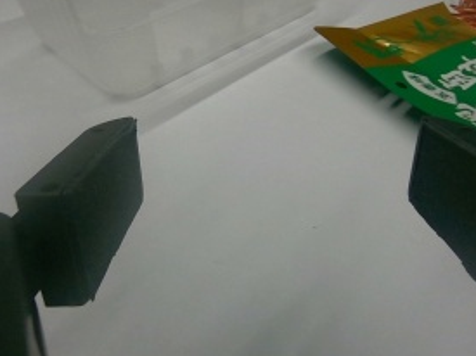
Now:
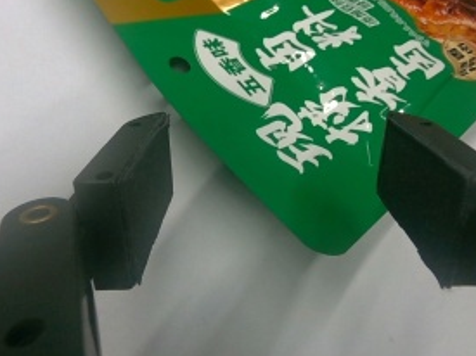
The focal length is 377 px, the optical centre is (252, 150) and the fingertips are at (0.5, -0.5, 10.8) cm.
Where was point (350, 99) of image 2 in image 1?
out of view
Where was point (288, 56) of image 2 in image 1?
[459, 82]
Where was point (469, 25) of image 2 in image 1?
out of view
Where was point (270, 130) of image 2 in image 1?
[463, 114]
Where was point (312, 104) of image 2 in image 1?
out of view
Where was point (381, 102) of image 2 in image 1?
out of view
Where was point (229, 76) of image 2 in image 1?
[429, 91]
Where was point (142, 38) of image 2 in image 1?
[378, 74]
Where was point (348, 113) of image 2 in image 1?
out of view
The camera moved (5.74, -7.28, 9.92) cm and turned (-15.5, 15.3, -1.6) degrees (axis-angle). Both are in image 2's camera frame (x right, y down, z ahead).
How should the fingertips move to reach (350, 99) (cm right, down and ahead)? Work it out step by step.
Match in image 1: out of view, so can't triangulate
Depth by eye ≈ 14.9 cm
Right of the camera = (x − centre x) × depth ÷ focal length = (350 − 252) × 14.9 ÷ 377 = 3.9 cm
Down from the camera = (y − centre y) × depth ÷ focal length = (99 − 150) × 14.9 ÷ 377 = -2.0 cm
Offset = (right, down, depth) − fingertips = (3.9, -2.0, 14.9) − (0.5, -0.5, 10.8) = (3.4, -1.5, 4.1) cm
Would the fingertips close on that exact spot? no
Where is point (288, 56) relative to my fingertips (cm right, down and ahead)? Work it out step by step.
Match in image 1: (459, 82)
Lens distortion: small
With the camera's turn undone = (459, 82) rotated by (15.5, -15.3, 1.6) degrees = (356, -14)
Disparity in y = -14 − 56 = -70 px
Pixels from centre = -14 − 150 = -164 px
Depth = (focal length × move down − pixels from centre × move ahead) ÷ disparity = (377 × (-7.28) − (-164) × 9.92) ÷ (-70) = (-2744.56 − (-1626.88)) ÷ (-70) = -1117.68 ÷ (-70) = 16.0 cm
Right of the camera = (x − centre x) × depth ÷ focal length = (288 − 252) × 16.0 ÷ 377 = 1.5 cm
Down from the camera = (y − centre y) × depth ÷ focal length = (56 − 150) × 16.0 ÷ 377 = -4.0 cm
Offset = (right, down, depth) − fingertips = (1.5, -4.0, 16.0) − (0.5, -0.5, 10.8) = (1.0, -3.5, 5.2) cm
Would the fingertips close on that exact spot? no
